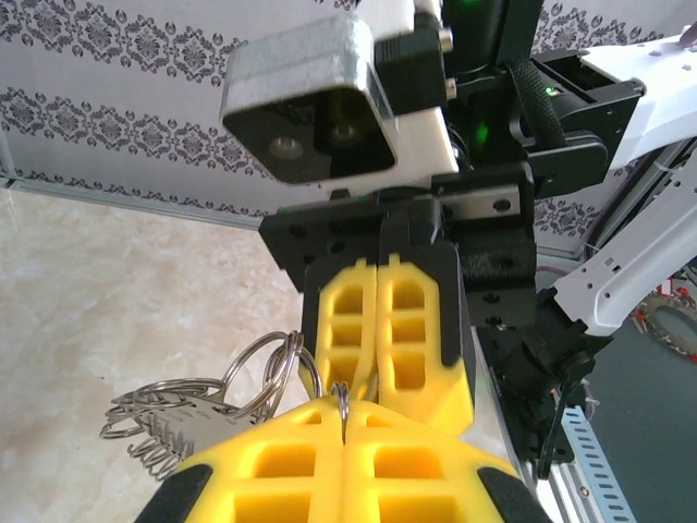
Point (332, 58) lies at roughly 4 in from the camera.
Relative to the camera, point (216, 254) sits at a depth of 24 in.
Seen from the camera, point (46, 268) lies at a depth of 20 in.
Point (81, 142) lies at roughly 26 in from the camera.
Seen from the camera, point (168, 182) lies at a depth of 28 in.
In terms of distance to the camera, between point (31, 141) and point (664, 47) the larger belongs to point (31, 141).
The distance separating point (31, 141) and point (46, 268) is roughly 10 in.
